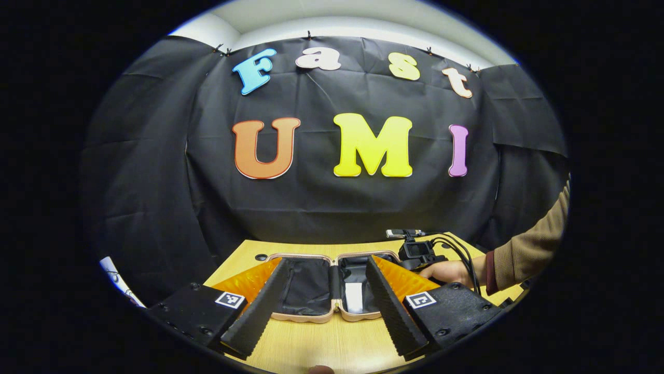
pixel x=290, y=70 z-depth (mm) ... 559
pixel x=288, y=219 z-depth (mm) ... 630
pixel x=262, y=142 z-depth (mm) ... 593
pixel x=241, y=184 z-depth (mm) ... 603
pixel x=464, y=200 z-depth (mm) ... 650
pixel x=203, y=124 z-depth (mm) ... 528
